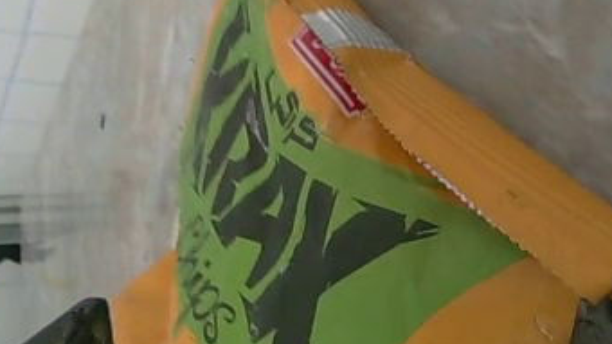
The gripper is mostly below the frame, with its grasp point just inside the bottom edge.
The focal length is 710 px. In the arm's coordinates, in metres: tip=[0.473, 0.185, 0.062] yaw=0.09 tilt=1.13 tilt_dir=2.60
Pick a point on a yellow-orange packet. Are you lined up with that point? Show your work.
Yellow-orange packet: at (341, 339)
Spot straight below the gripper: (465, 318)
Offset right in the picture ≈ -0.023 m
Offset up in the picture ≈ -0.007 m
Picture right, in the arm's axes = (cos(yaw), sin(yaw)) = (cos(0.09), sin(0.09)) = (0.996, 0.090)
Picture up, in the arm's axes = (-sin(yaw), cos(yaw)) = (-0.090, 0.996)
Move = offset right · picture right + offset up · picture up = -0.023 · (0.996, 0.090) + (-0.007) · (-0.090, 0.996) = (-0.022, -0.009) m
Target = tip + move = (0.473, 0.185) + (-0.022, -0.009) = (0.451, 0.176) m
Length of the move = √((-0.022)² + (-0.009)²) = 0.024 m
Lined up (within 0.02 m)? 0.024 ≥ 0.02, so no
